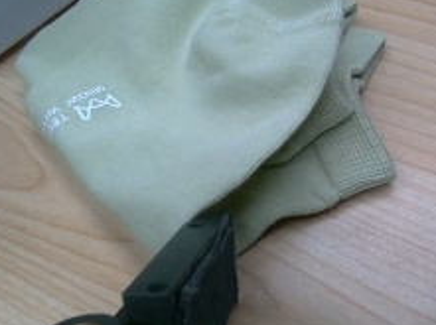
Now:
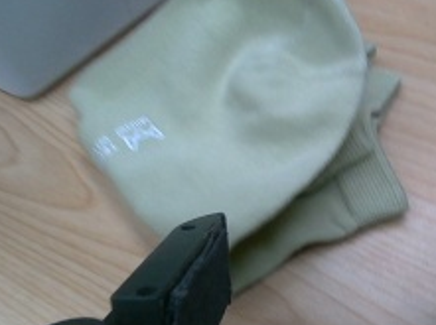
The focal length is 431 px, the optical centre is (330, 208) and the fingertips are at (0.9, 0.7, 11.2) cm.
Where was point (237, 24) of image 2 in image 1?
out of view
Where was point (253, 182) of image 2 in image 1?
[218, 149]
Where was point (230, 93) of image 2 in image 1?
[193, 54]
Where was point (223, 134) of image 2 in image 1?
[186, 99]
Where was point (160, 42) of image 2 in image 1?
[116, 2]
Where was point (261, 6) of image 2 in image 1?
out of view
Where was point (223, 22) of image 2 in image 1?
out of view
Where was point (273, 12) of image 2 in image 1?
out of view
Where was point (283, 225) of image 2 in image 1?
[254, 197]
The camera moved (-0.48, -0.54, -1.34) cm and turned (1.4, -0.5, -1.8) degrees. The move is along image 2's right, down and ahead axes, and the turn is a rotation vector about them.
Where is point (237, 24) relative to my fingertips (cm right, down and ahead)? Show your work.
Same point in image 1: out of view, so can't triangulate
Depth by eye ≈ 13.7 cm
Right of the camera = (x - centre x) · depth / focal length = (237 - 330) · 13.7 / 431 = -3.0 cm
Down from the camera = (y - centre y) · depth / focal length = (24 - 208) · 13.7 / 431 = -5.8 cm
Offset = (right, down, depth) - fingertips = (-3.0, -5.8, 13.7) - (0.9, 0.7, 11.2) = (-3.9, -6.5, 2.5) cm
Between the fingers? no
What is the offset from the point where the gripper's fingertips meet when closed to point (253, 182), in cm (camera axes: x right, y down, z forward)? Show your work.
Same point in image 1: (218, 149)
Lens distortion: small
Without the rotation = (218, 149) rotated by (-1.4, 0.5, 1.8) degrees = (224, 156)
Disparity in x = 224 - 253 = -29 px
Pixels from centre = 224 - 330 = -106 px
Depth = (focal length · move right - pixels from centre · move ahead) / disparity = (431 · (-0.48) - (-106) · (-1.34)) / (-29) = (-206.88 - 142.04) / (-29) = -348.92 / (-29) = 12.0 cm
Right of the camera = (x - centre x) · depth / focal length = (253 - 330) · 12.0 / 431 = -2.1 cm
Down from the camera = (y - centre y) · depth / focal length = (182 - 208) · 12.0 / 431 = -0.7 cm
Offset = (right, down, depth) - fingertips = (-2.1, -0.7, 12.0) - (0.9, 0.7, 11.2) = (-3.0, -1.4, 0.8) cm
Between the fingers? maybe
